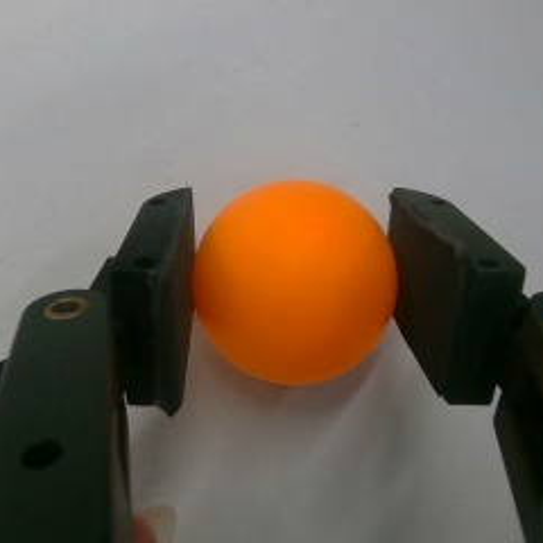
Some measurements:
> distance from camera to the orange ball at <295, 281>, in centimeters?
7.5 centimeters
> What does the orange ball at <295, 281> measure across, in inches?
1.4 inches
